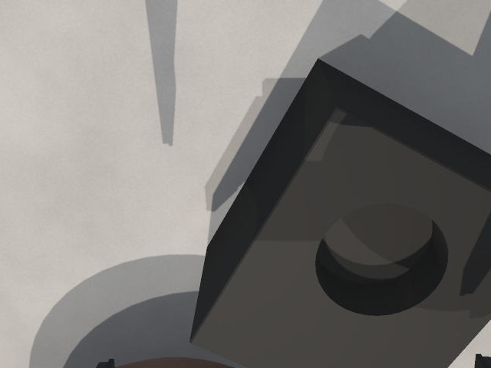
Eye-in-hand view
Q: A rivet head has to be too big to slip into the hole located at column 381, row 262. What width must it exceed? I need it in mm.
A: 37 millimetres
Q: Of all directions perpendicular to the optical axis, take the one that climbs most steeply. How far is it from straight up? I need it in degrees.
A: 65 deg
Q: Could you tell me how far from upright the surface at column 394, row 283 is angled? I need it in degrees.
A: 0 deg
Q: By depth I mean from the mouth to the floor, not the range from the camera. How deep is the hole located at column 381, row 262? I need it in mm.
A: 17 millimetres
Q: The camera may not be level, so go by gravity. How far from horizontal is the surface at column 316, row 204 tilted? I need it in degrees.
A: 0 deg
